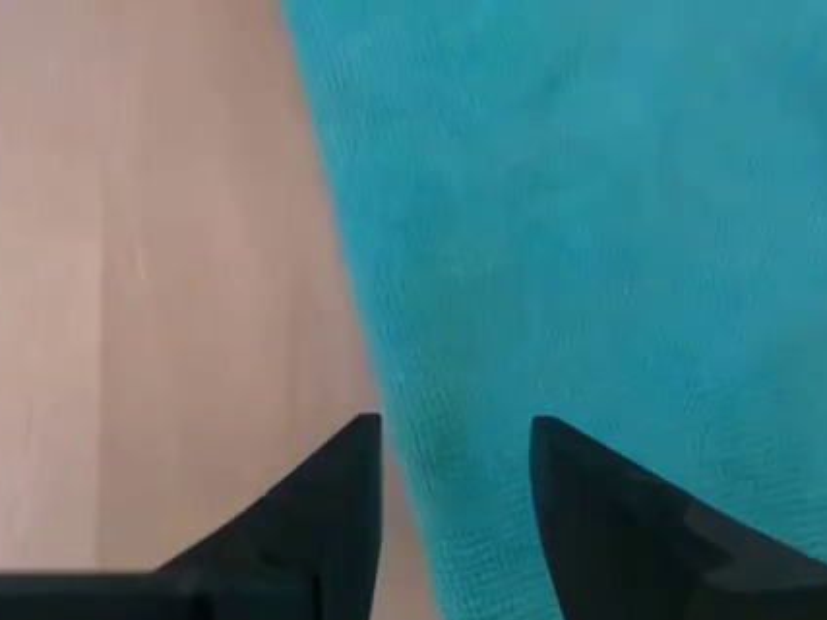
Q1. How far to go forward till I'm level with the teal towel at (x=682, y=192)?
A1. 1.5 in

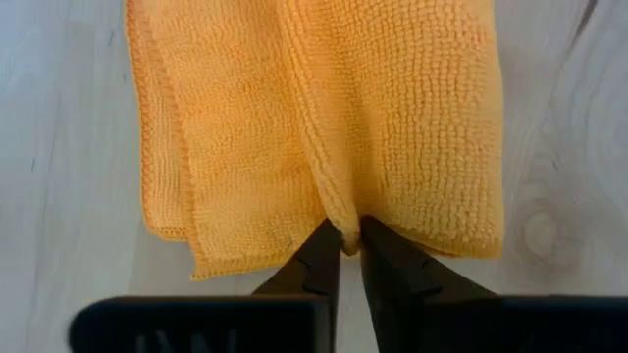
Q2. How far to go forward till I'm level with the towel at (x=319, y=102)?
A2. 0.3 in

